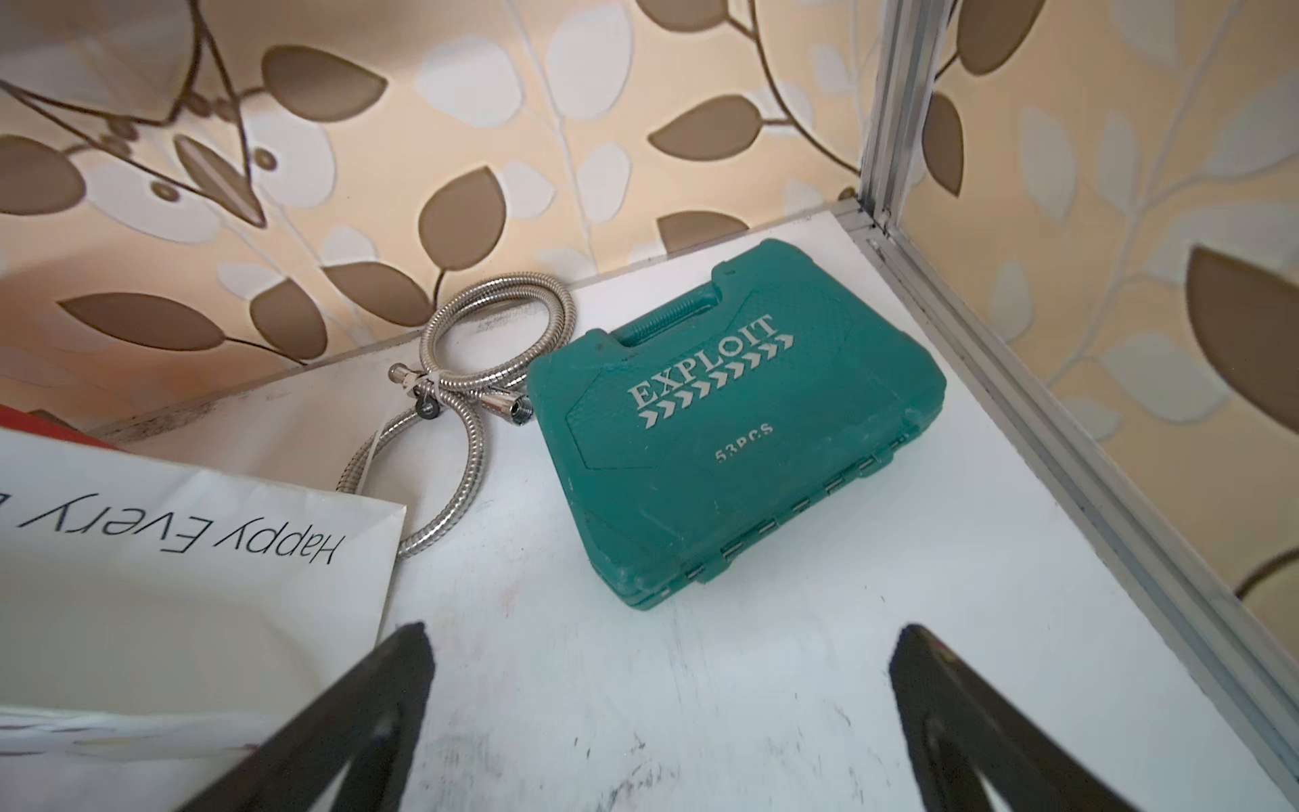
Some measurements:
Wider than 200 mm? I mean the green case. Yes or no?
yes
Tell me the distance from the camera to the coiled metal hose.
It's 393 mm away.
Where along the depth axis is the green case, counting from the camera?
I'd estimate 295 mm.
